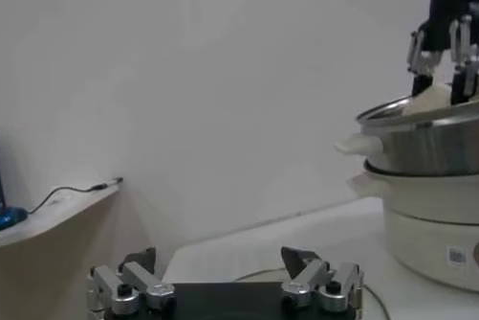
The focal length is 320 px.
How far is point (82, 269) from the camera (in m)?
0.873
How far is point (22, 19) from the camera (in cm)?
77.5
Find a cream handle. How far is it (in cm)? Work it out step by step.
Position in the image: (362, 145)
Edges: (338, 142), (382, 146)
Span in pixels = √((382 - 338)² + (146 - 142)²) = 44 px
Physical span ≈ 6.0 cm
Distance = focal length × physical span / span in pixels = 320 × 6.0 / 44 = 43.6 cm
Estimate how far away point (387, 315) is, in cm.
36.4
